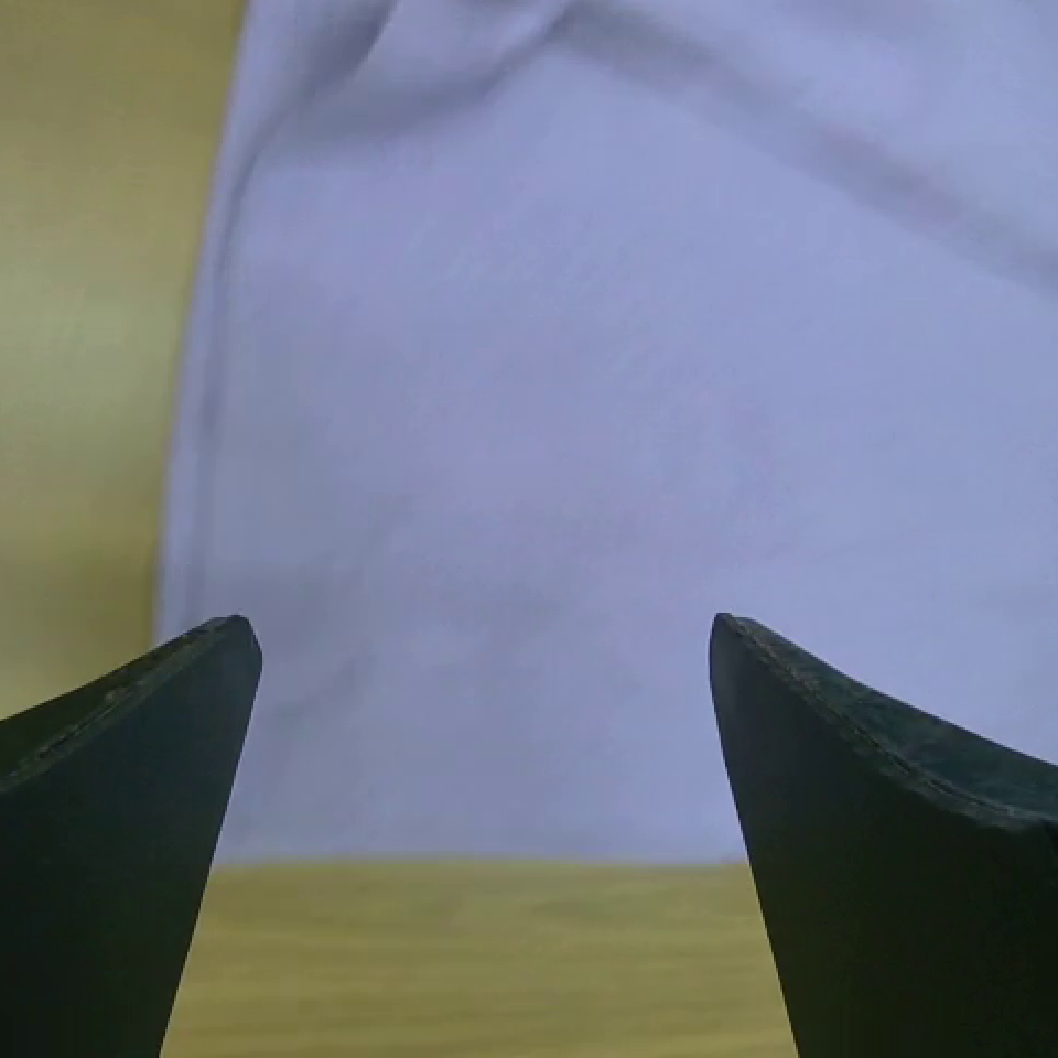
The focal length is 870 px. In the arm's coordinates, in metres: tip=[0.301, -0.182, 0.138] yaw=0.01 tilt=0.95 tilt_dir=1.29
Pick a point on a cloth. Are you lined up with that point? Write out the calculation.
Cloth: pixel (620, 320)
Spot straight below the gripper: (355, 598)
Error right in the image ≈ 0.081 m
Error up in the image ≈ 0.085 m
Image right, in the arm's axes = (cos(yaw), sin(yaw)) = (cos(0.01), sin(0.01)) = (1.000, 0.010)
Image up, in the arm's axes = (-sin(yaw), cos(yaw)) = (-0.010, 1.000)
Move = error right × image right + error up × image up = 0.081 × (1.000, 0.010) + 0.085 × (-0.010, 1.000) = (0.080, 0.086) m
New position = tip + move = (0.301, -0.182) + (0.080, 0.086) = (0.381, -0.096) m
Length of the move = √(0.080² + 0.086²) = 0.117 m
Lined up (within 0.02 m)? 0.117 ≥ 0.02, so no
